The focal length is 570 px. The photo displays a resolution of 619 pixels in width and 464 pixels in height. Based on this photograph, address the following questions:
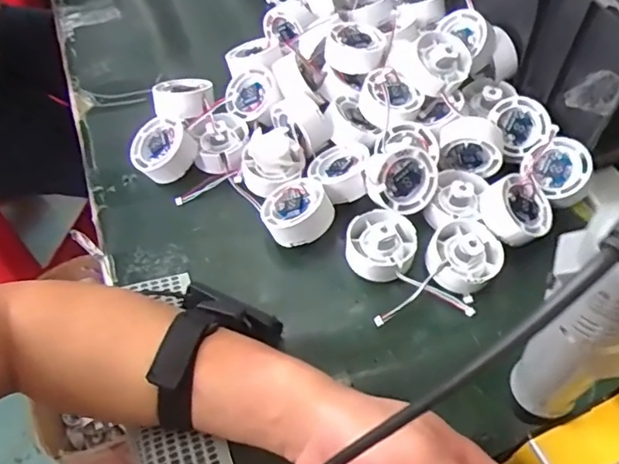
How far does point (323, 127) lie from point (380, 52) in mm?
91

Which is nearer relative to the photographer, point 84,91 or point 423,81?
point 423,81

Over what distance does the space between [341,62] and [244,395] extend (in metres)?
0.330

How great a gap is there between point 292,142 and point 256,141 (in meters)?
0.031

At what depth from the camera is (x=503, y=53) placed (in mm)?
536

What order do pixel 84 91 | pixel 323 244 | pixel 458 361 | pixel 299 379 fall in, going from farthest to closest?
1. pixel 84 91
2. pixel 323 244
3. pixel 458 361
4. pixel 299 379

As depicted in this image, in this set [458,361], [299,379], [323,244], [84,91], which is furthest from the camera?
[84,91]

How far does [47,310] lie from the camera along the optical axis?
1.191 ft

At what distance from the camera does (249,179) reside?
1.624 ft

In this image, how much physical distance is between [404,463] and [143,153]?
345mm

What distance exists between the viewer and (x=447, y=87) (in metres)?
0.500

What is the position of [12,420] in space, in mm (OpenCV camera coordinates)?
(-557, 355, 1069)

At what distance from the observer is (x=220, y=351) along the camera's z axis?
34.0 cm

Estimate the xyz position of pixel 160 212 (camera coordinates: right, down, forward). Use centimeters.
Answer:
(-12.8, -1.6, 48.7)

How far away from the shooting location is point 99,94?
0.572 metres

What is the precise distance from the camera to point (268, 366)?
32.8cm

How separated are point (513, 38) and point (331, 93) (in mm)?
176

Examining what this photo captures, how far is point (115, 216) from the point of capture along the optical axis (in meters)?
0.483

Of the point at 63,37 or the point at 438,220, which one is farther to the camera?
the point at 63,37

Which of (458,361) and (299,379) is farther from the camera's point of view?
(458,361)

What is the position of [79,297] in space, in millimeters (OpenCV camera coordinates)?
(-149, 42, 369)

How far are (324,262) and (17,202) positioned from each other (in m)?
1.146

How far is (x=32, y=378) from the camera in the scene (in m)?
0.365
